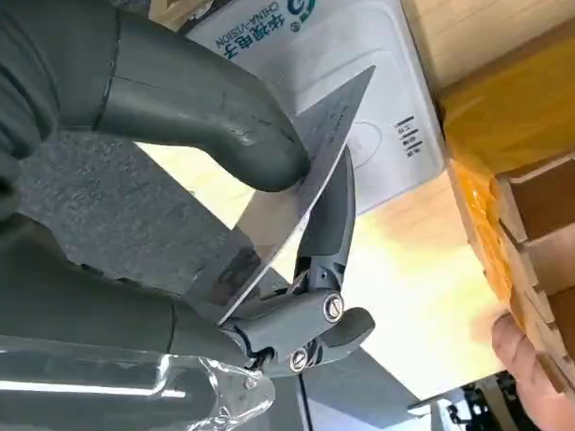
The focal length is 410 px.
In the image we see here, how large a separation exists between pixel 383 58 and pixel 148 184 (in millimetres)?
1078

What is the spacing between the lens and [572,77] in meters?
0.165

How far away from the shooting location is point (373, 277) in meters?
0.322

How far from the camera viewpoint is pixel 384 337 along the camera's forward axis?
0.405 metres

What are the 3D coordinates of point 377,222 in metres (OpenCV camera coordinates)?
(0.061, 0.005, 0.273)

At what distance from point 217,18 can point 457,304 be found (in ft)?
1.134

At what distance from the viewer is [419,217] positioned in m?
0.278

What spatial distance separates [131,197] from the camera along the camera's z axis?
1168 millimetres

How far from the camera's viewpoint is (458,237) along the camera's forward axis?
0.999 feet

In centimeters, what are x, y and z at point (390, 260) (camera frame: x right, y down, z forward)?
(7.9, 3.5, 30.9)

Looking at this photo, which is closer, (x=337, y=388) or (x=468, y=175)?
(x=468, y=175)

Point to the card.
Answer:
(310, 169)

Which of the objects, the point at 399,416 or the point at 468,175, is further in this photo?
the point at 399,416

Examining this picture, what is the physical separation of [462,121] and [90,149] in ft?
3.387

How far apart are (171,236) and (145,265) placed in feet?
0.576

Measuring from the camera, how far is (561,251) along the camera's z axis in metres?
0.224

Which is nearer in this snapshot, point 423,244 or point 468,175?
point 468,175

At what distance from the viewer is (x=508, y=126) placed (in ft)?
0.551
